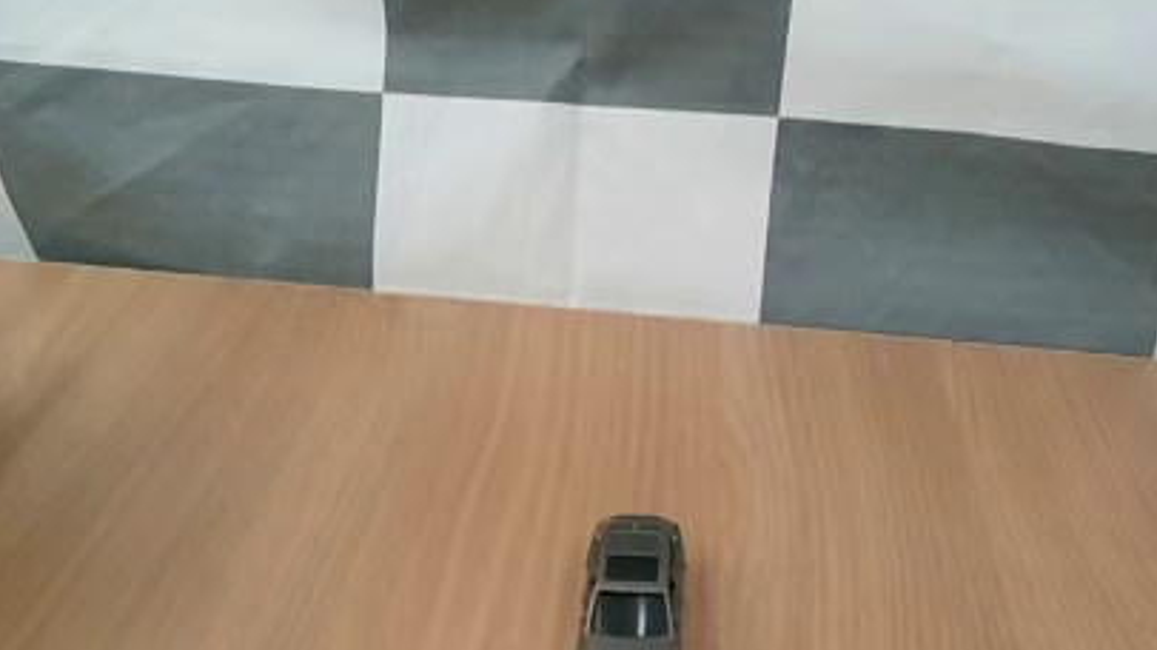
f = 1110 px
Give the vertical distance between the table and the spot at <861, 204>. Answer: around 1.8 inches
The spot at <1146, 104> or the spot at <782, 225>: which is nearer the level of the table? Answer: the spot at <782, 225>
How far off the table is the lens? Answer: around 8.6 inches
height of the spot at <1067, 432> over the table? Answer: around 0.0 inches
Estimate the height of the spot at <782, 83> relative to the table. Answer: around 3.4 inches
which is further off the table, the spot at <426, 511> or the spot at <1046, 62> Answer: the spot at <1046, 62>
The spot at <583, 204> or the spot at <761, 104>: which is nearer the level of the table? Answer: the spot at <583, 204>
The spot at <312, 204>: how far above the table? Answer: around 1.2 inches
